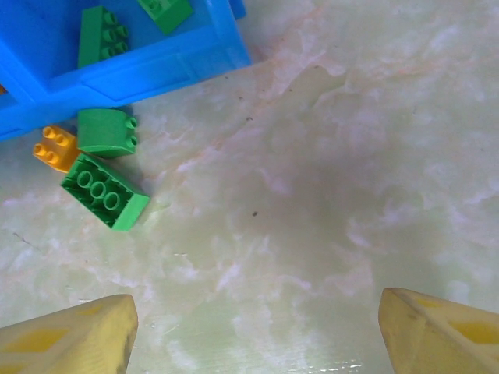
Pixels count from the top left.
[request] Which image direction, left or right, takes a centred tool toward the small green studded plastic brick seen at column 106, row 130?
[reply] Left
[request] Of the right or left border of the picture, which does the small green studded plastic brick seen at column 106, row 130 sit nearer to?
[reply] Left
